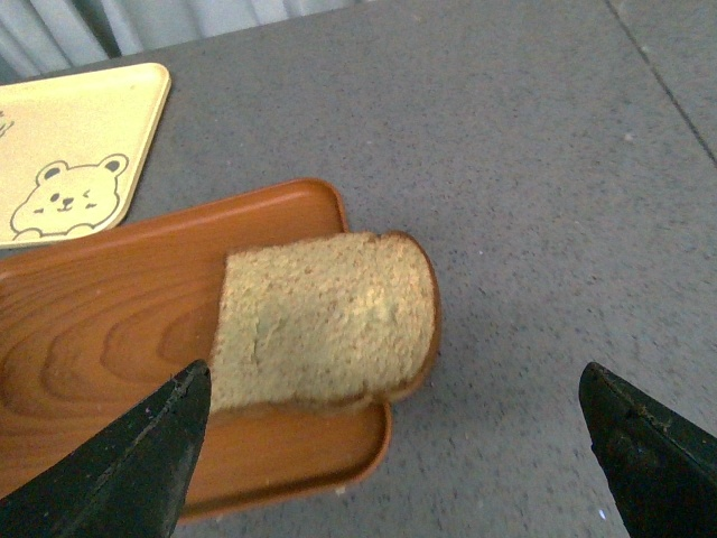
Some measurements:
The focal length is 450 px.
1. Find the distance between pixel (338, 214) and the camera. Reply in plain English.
33.4cm from the camera.
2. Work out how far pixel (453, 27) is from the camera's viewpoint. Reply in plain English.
It's about 44.2cm away.
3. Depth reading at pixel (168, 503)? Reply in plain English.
Roughly 8.2cm.
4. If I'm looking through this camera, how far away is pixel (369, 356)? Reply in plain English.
Pixel (369, 356) sits about 24.5cm away.
